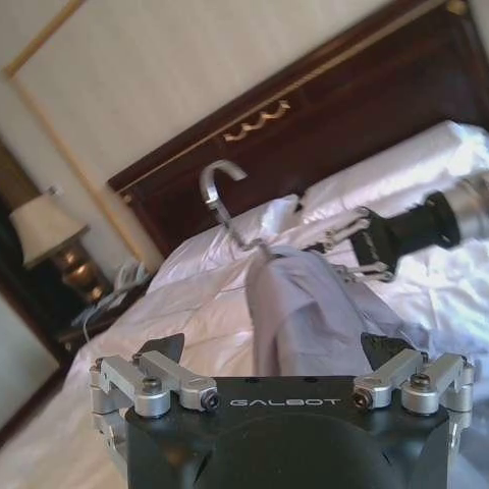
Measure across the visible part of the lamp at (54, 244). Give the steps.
Actual span ~ 59.4 cm
Edge pixels: (36, 198), (72, 287)
Span in the image = sqrt((72 - 36)**2 + (287 - 198)**2) = 96 px
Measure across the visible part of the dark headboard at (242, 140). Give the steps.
Actual span ~ 195.2 cm
Edge pixels: (109, 184), (486, 60)
Span in the image = sqrt((486 - 109)**2 + (184 - 60)**2) = 397 px
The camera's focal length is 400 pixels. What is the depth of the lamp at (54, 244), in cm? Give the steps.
Depth = focal length * actual span / span in the image = 400 * 59.4 / 96 = 247.5 cm
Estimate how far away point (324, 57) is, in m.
1.704
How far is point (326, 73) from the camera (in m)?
1.739
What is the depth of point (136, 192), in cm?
236.2
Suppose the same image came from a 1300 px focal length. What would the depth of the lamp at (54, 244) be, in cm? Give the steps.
Depth = focal length * actual span / span in the image = 1300 * 59.4 / 96 = 804.4 cm
